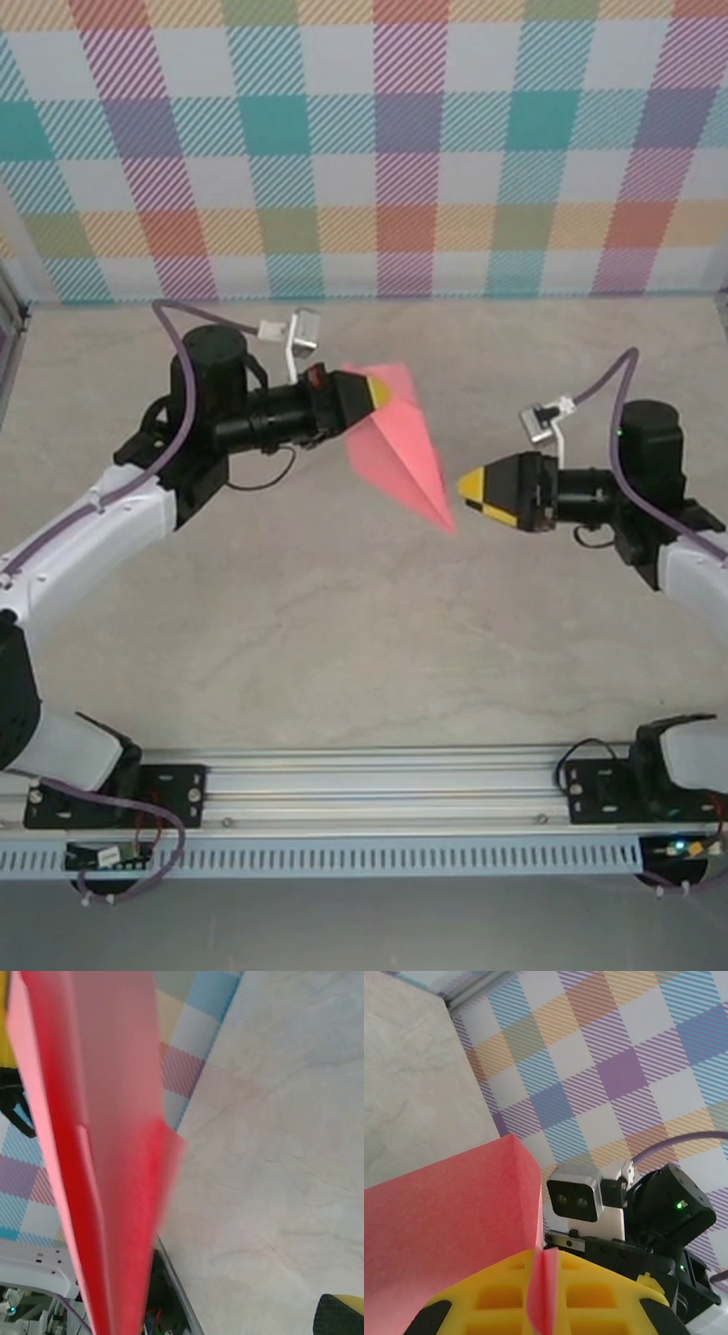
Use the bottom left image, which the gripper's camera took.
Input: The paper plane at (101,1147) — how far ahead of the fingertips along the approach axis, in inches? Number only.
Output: 1.2
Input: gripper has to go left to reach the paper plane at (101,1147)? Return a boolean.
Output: True
